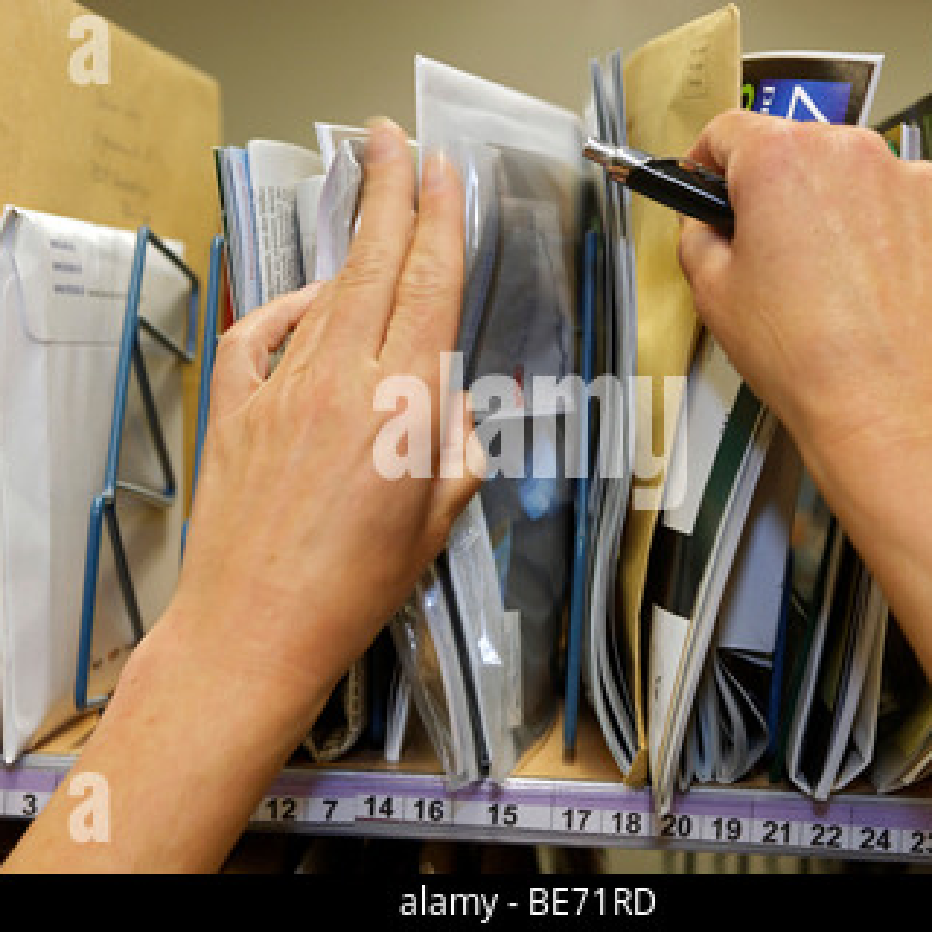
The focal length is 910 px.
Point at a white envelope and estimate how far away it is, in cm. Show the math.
Position in the image: (71, 458)
Edges: (59, 726), (83, 225)
Apparent span = √((83 − 59)² + (726 − 225)²) = 502 px
True span ≈ 21.4 cm
Depth = focal length × true span / apparent span = 910 × 21.4 / 502 = 38.8 cm
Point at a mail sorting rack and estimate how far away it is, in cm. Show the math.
Position in the image: (117, 432)
Edges: (88, 706), (164, 246)
Apparent span = √((164 − 88)² + (706 − 246)²) = 466 px
True span ≈ 20.9 cm
Depth = focal length × true span / apparent span = 910 × 20.9 / 466 = 40.8 cm
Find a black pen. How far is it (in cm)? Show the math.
Position in the image: (668, 182)
Edges: (586, 144), (732, 211)
Apparent span = √((732 − 586)² + (211 − 144)²) = 161 px
True span ≈ 5.6 cm
Depth = focal length × true span / apparent span = 910 × 5.6 / 161 = 31.7 cm
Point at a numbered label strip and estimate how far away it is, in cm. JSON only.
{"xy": [633, 816], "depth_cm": 36.5}
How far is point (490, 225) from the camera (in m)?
0.37
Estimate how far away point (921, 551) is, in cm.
27.7
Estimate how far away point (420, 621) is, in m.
0.35
